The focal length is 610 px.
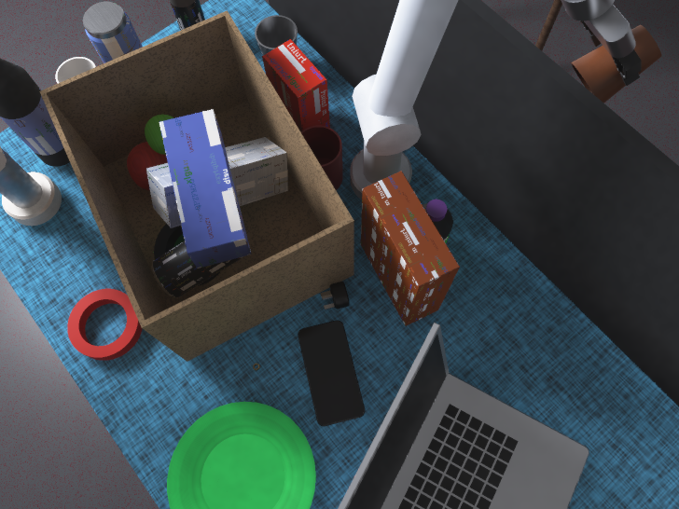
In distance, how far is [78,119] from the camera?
953mm

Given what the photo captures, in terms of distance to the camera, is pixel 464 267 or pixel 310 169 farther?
pixel 464 267

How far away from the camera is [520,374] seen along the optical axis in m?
0.937

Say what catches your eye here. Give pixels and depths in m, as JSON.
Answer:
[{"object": "cup", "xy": [605, 69], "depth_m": 0.857}, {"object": "plate", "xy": [242, 474], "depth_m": 0.889}, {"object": "phone", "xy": [330, 373], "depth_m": 0.935}]

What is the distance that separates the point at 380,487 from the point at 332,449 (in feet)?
0.420

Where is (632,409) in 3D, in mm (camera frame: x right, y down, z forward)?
(442, 234, 915)

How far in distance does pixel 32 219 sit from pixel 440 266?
2.277 ft

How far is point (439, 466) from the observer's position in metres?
0.879

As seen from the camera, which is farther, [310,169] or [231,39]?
[231,39]

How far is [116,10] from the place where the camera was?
1.034 meters

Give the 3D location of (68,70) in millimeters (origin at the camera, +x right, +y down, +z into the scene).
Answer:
(-481, -327, 1073)

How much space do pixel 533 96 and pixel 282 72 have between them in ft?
1.260

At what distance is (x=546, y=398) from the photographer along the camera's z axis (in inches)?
36.34

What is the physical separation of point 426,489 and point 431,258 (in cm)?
34.2

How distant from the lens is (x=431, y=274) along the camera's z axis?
2.553 feet

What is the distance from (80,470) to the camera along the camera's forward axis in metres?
1.749

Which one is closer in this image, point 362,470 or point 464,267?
point 362,470

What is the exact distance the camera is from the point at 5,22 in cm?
233.8
